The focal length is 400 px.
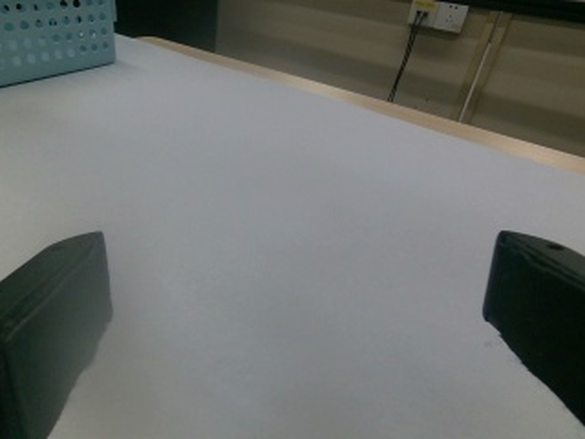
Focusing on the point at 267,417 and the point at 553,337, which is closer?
the point at 553,337

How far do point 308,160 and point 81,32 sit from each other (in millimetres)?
307

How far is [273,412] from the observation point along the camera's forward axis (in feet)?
0.497

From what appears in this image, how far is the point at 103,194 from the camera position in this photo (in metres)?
0.249

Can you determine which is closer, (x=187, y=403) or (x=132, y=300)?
(x=187, y=403)

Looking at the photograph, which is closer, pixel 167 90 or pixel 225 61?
pixel 167 90

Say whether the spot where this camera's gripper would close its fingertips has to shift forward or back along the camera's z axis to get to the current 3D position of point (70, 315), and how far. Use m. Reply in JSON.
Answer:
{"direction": "back", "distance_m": 0.043}

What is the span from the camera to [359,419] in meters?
0.154

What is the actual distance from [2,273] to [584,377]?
22.5cm

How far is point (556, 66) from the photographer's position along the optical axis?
1.267 meters

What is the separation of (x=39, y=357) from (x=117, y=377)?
10.5 centimetres

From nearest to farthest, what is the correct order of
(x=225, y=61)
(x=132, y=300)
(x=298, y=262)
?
(x=132, y=300), (x=298, y=262), (x=225, y=61)

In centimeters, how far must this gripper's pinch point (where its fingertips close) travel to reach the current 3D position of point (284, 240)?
12.4

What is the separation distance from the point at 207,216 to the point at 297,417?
0.438 feet

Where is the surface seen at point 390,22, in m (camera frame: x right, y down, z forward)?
(0.329, -0.667, 1.370)

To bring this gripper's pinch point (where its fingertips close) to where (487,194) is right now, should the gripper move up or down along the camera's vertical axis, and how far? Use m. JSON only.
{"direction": "up", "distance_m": 0.027}

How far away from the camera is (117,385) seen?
15.0 cm

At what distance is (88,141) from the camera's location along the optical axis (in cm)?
30.4

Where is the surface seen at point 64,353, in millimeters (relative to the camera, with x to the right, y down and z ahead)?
(-41, 24, 68)

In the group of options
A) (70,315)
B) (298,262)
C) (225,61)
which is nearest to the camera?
(70,315)

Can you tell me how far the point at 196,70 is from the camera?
480 mm

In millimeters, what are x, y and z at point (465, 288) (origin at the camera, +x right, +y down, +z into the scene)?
(93, 37, 223)

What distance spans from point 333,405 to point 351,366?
0.067ft

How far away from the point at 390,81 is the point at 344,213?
133.6 centimetres

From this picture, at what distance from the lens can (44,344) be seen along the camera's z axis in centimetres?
6.2

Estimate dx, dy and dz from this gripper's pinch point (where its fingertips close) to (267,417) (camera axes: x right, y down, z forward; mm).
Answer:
(-9, 67, 37)

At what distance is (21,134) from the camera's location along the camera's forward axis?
29.9cm
